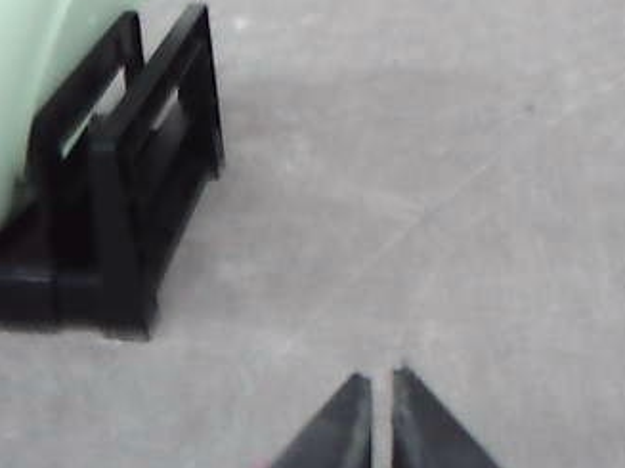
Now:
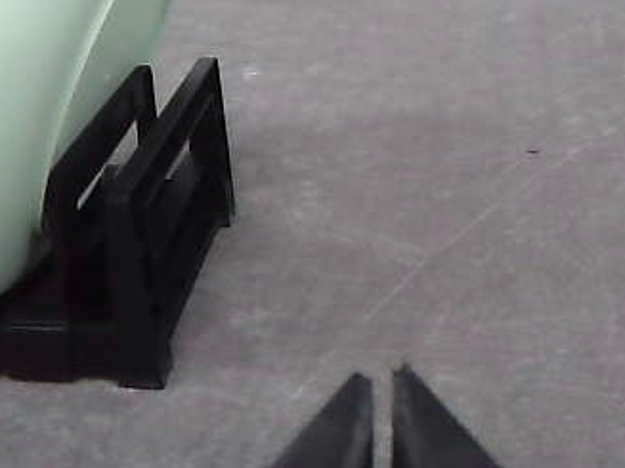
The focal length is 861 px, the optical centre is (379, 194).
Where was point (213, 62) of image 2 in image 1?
[202, 9]
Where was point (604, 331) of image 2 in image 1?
[597, 289]
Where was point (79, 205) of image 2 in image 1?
[64, 153]
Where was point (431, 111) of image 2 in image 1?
[425, 65]
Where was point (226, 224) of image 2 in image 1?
[215, 176]
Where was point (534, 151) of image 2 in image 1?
[530, 107]
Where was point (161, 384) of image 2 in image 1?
[147, 336]
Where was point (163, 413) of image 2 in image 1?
[149, 365]
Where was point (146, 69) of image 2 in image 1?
[133, 15]
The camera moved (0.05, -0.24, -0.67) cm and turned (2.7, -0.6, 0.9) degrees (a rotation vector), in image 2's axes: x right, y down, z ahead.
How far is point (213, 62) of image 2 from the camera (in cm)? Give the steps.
In image 1: (202, 9)
Lens distortion: small
Corrected for the turn = (202, 9) rotated by (-2.7, 0.6, -0.9) degrees = (210, 54)
Parallax in y = 54 - 62 = -8 px, too small to triangulate
Depth by eye: about 36.8 cm
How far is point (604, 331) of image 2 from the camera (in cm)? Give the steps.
In image 1: (597, 289)
Lens distortion: small
Corrected for the turn = (597, 289) rotated by (-2.7, 0.6, -0.9) degrees = (610, 327)
Parallax in x = 610 - 604 = 6 px, too small to triangulate
Depth by eye: about 33.4 cm
